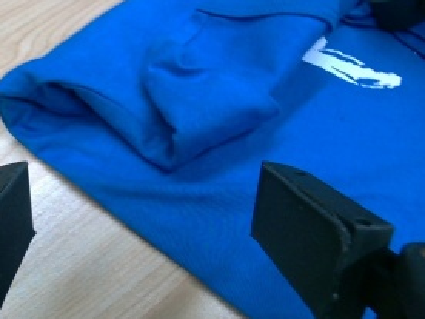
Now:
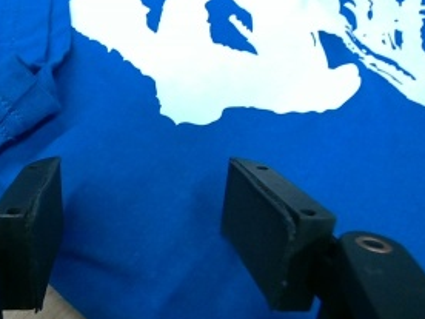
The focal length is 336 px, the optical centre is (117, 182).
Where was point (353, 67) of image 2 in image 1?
out of view
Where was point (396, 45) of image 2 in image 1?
out of view
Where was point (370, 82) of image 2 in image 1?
out of view
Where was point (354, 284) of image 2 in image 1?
on the gripper
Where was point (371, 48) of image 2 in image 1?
out of view
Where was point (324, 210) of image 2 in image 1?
on the gripper
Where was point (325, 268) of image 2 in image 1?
on the gripper
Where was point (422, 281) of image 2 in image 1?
on the gripper
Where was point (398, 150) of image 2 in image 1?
out of view
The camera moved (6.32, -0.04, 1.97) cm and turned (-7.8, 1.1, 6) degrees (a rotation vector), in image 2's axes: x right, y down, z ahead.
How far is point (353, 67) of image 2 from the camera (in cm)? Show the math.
Same point in image 1: out of view, so can't triangulate
Depth by eye ≈ 12.7 cm
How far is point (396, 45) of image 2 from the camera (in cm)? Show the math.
Same point in image 1: out of view, so can't triangulate
Depth by eye ≈ 13.0 cm
